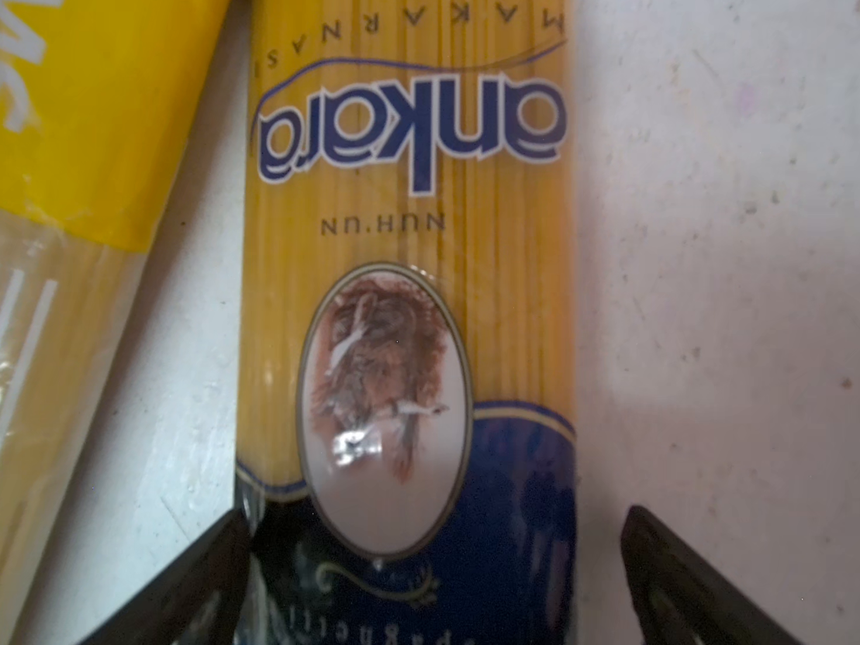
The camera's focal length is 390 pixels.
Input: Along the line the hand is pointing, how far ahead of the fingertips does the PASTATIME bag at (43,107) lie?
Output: around 3.3 cm
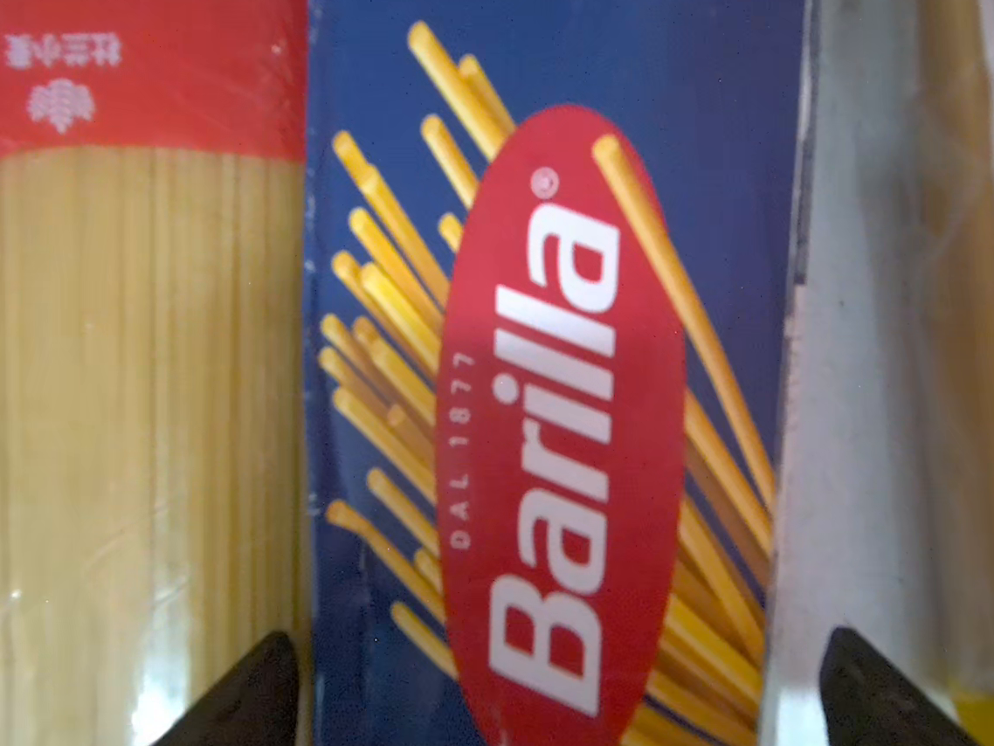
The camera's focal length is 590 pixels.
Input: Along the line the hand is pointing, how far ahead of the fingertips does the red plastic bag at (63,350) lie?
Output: around 1.8 cm
